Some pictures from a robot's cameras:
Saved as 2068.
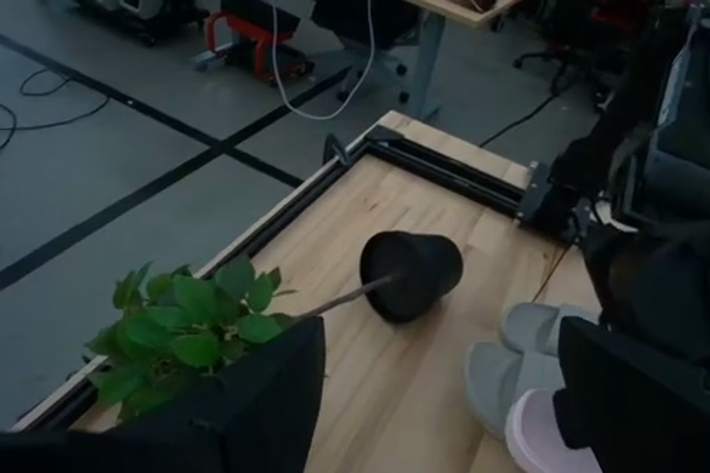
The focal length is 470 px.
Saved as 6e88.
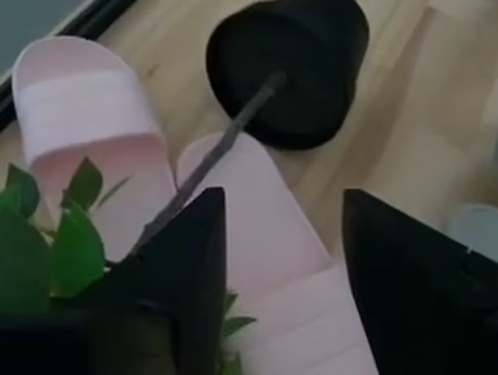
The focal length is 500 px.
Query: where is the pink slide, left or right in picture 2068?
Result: Right.
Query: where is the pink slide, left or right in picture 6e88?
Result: Left.
